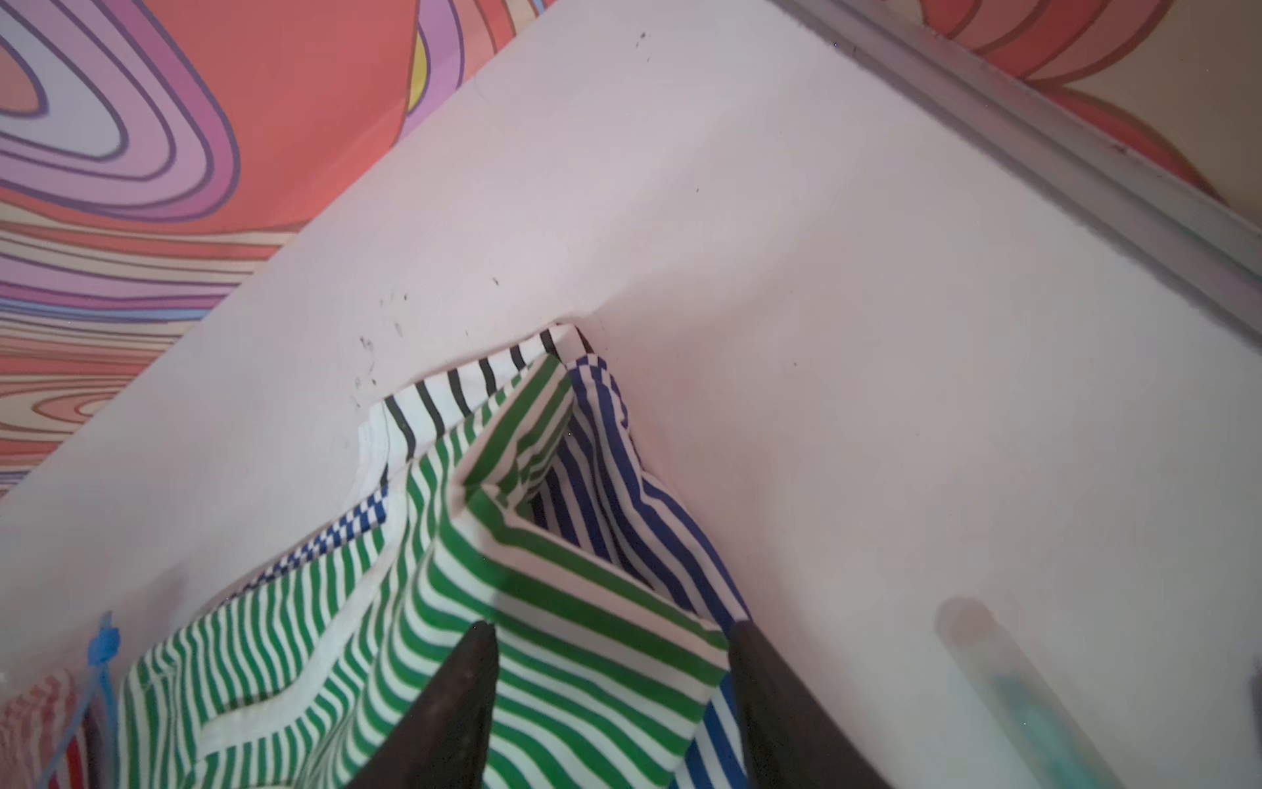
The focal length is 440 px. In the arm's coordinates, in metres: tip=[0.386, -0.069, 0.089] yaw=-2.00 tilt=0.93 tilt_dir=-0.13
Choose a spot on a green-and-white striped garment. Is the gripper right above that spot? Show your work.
Green-and-white striped garment: pixel (269, 697)
Spot straight below the gripper: (691, 627)
Error right in the picture: about -0.206 m
Error up in the picture: about -0.034 m
Picture right, in the arm's axes = (cos(yaw), sin(yaw)) = (cos(-2.00), sin(-2.00)) = (-0.416, -0.909)
Picture up, in the arm's axes = (-sin(yaw), cos(yaw)) = (0.909, -0.416)
Move = error right * picture right + error up * picture up = -0.206 * (-0.416, -0.909) + (-0.034) * (0.909, -0.416) = (0.055, 0.201) m
New position = tip + move = (0.386, -0.069) + (0.055, 0.201) = (0.441, 0.132) m
Length of the move = sqrt(0.055^2 + 0.201^2) = 0.208 m
Lined up (within 0.02 m)? 0.208 >= 0.02, so no
